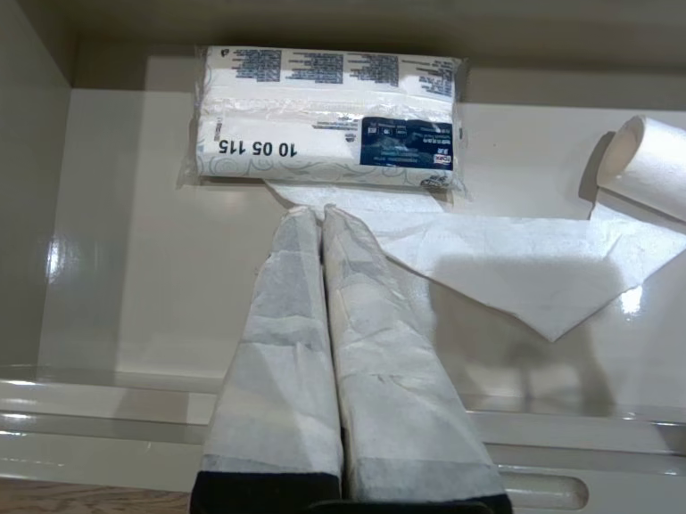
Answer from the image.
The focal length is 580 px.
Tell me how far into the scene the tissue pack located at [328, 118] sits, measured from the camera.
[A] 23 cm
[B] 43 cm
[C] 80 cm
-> B
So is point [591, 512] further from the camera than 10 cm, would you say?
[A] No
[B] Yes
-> B
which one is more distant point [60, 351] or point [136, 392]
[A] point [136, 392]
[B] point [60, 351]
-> B
